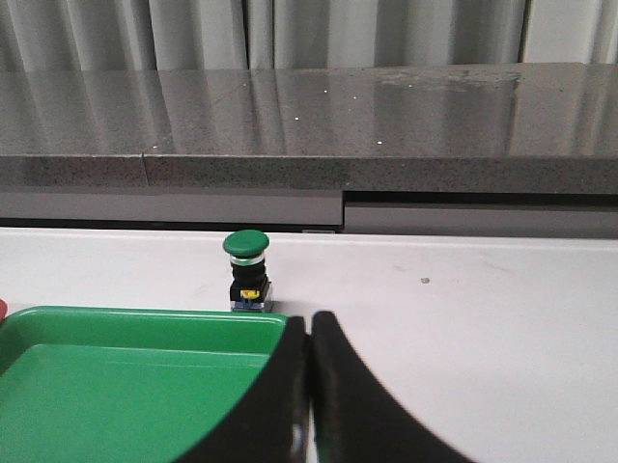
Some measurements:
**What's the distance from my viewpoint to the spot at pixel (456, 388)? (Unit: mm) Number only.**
343

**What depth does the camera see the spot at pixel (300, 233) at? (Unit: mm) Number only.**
562

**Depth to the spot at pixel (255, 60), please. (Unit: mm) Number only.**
1038

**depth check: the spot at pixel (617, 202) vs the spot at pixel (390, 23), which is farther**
spot at pixel (390, 23)

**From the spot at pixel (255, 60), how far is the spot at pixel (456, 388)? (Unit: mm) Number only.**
866

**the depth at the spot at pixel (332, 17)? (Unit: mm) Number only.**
1006

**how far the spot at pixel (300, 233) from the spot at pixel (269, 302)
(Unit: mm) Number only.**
152

